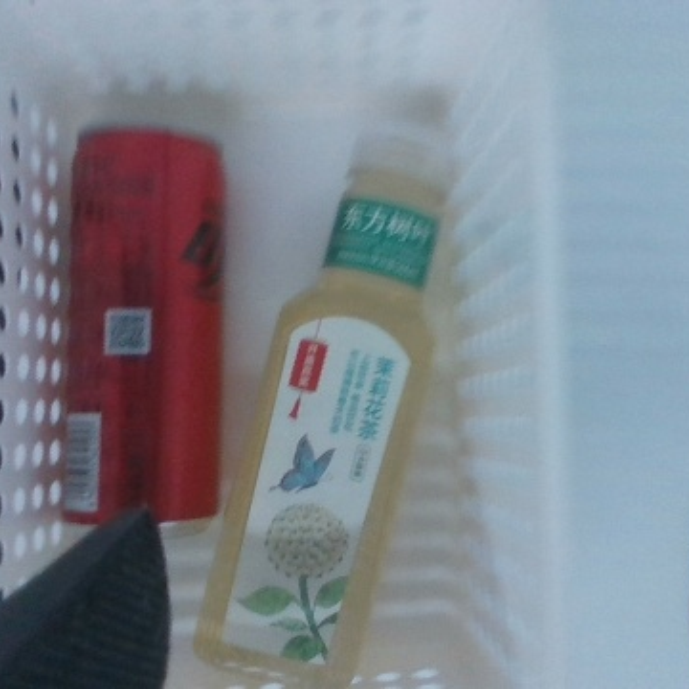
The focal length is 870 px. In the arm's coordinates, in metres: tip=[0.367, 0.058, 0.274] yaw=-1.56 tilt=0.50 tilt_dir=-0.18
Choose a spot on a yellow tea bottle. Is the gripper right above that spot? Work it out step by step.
Yellow tea bottle: pixel (337, 433)
Going straight down, the gripper lands at: (375, 504)
Offset right in the image ≈ -0.012 m
Offset up in the image ≈ 0.024 m
Image right, in the arm's axes = (cos(yaw), sin(yaw)) = (cos(-1.56), sin(-1.56)) = (0.011, -1.000)
Image up, in the arm's axes = (-sin(yaw), cos(yaw)) = (1.000, 0.011)
Move = offset right × image right + offset up × image up = -0.012 × (0.011, -1.000) + 0.024 × (1.000, 0.011) = (0.024, 0.012) m
Goal = tip + move = (0.367, 0.058) + (0.024, 0.012) = (0.391, 0.070) m
Distance to move = √(0.024² + 0.012²) = 0.027 m
Lined up (within 0.02 m)? 0.027 ≥ 0.02, so no
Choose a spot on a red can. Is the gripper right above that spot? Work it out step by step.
Red can: pixel (146, 316)
Going straight down, the gripper lands at: (375, 504)
Offset right in the image ≈ -0.077 m
Offset up in the image ≈ 0.068 m
Image right, in the arm's axes = (cos(yaw), sin(yaw)) = (cos(-1.56), sin(-1.56)) = (0.011, -1.000)
Image up, in the arm's axes = (-sin(yaw), cos(yaw)) = (1.000, 0.011)
Move = offset right × image right + offset up × image up = -0.077 × (0.011, -1.000) + 0.068 × (1.000, 0.011) = (0.067, 0.078) m
Goal = tip + move = (0.367, 0.058) + (0.067, 0.078) = (0.434, 0.136) m
Distance to move = √(0.067² + 0.078²) = 0.103 m
Lined up (within 0.02 m)? 0.103 ≥ 0.02, so no
